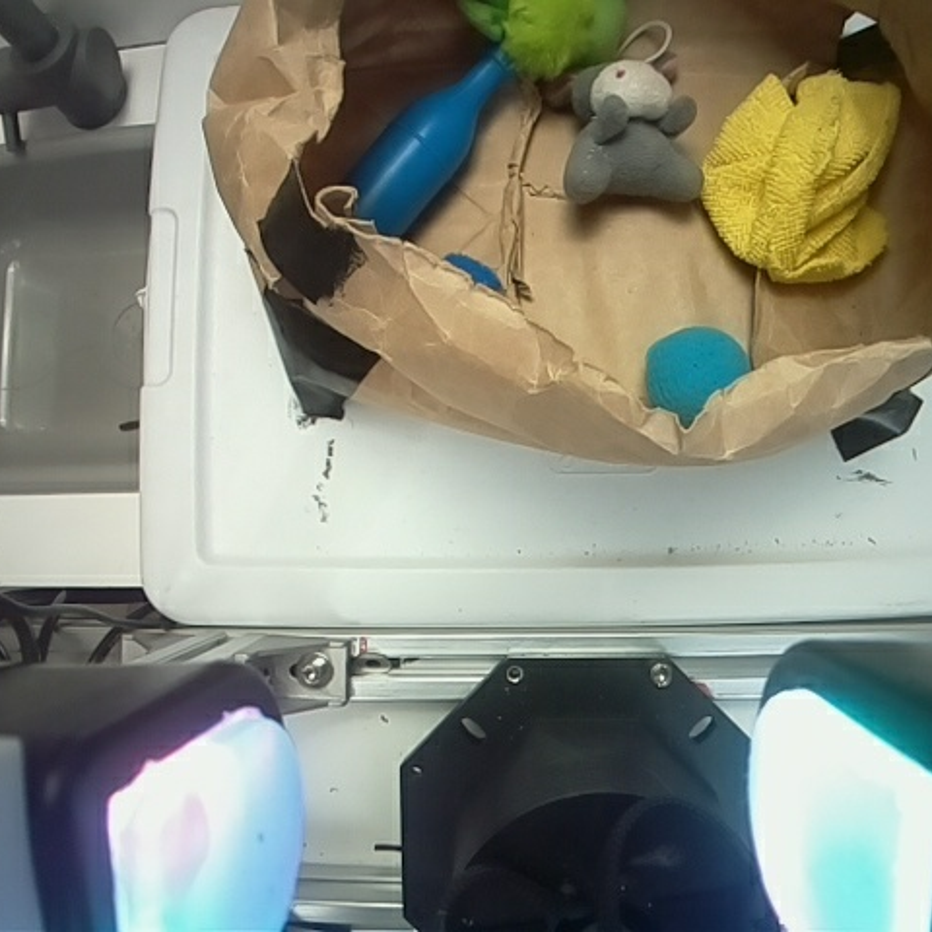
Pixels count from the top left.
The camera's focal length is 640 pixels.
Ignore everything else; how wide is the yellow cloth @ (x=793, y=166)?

about 6.7cm

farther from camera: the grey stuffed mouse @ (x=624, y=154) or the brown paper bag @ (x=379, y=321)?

the grey stuffed mouse

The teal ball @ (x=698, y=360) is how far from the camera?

about 24.1cm

